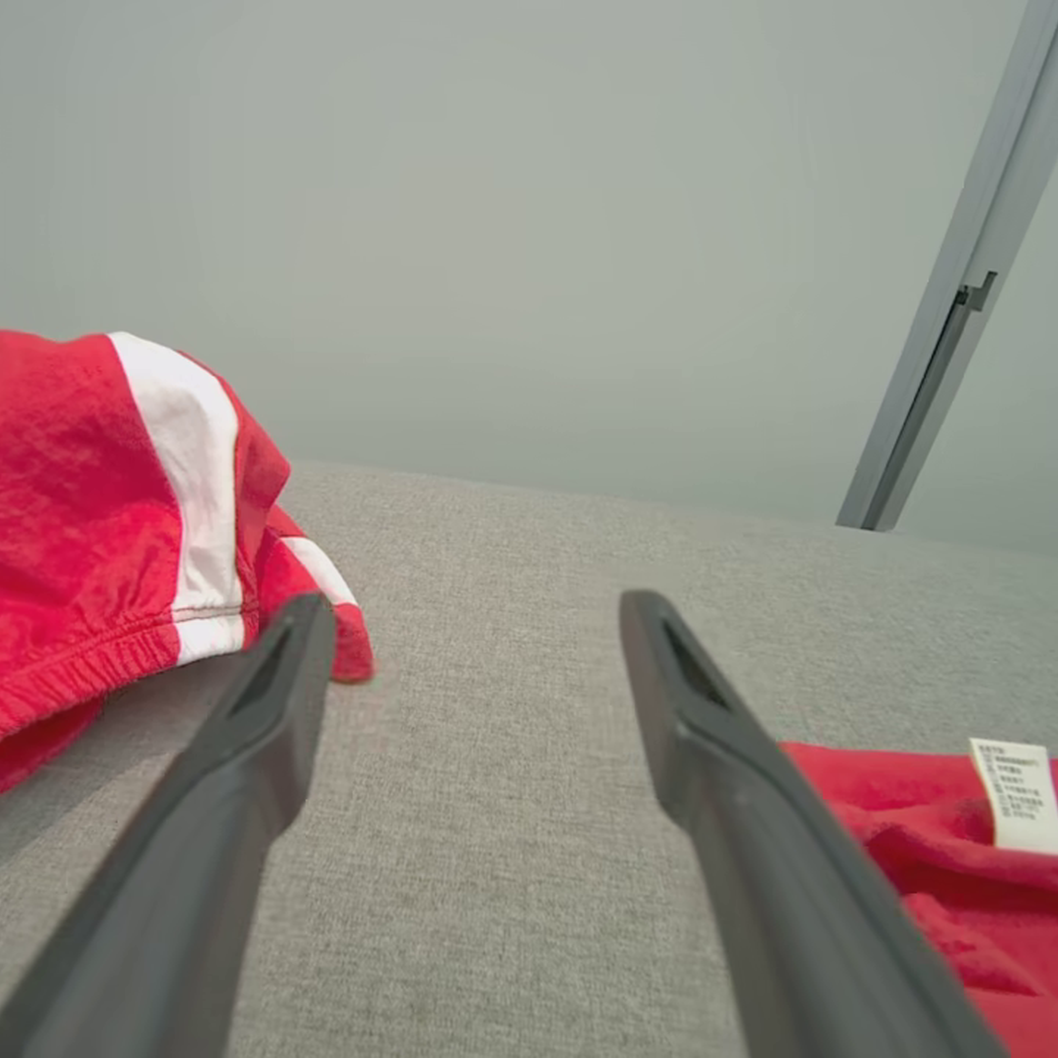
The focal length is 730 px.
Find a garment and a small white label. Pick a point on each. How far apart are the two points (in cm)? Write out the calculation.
Garment: pixel (85, 553), depth ≈ 23.5 cm
Small white label: pixel (1013, 766), depth ≈ 20.7 cm
Offset in the image plane ≈ 29.0 cm
Depth offset = 23.5 - 20.7 = 2.8 cm
Distance = sqrt(offset in the image plane^2 + depth offset^2) = sqrt(29.0^2 + 2.8^2) = 29.1 cm
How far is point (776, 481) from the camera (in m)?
0.733
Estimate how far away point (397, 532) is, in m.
0.383
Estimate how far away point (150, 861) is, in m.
0.063
